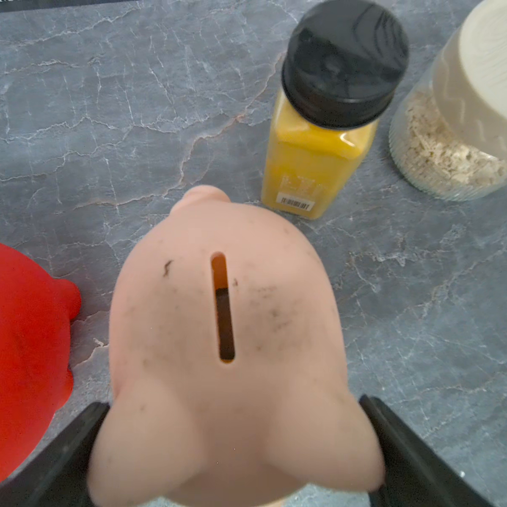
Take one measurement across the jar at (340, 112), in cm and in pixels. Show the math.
Physical span ≈ 4.3 cm
Opposite edges: (282, 86), (376, 129)
Span in pixels = √((376 - 282)² + (129 - 86)²) = 103 px
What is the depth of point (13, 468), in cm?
13.3
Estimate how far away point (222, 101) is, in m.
0.222
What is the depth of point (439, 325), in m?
0.180
